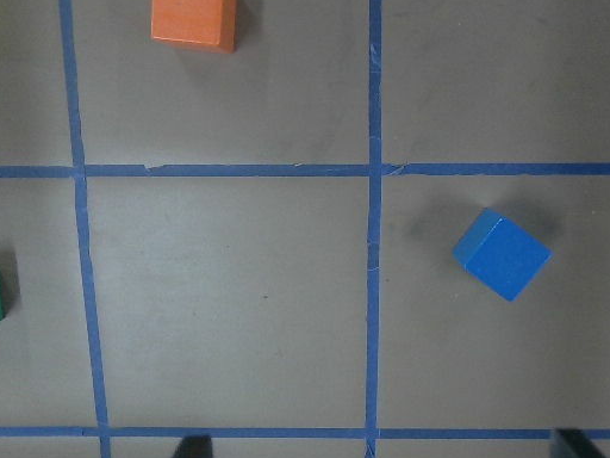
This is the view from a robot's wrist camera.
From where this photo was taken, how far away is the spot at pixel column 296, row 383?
19.5 inches.

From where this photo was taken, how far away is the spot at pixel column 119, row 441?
20.5 inches.

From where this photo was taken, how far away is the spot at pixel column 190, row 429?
20.2 inches.

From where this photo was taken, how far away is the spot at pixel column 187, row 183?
18.5 inches.

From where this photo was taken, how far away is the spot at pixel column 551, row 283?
18.2 inches.

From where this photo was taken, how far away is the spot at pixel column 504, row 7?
16.7 inches.

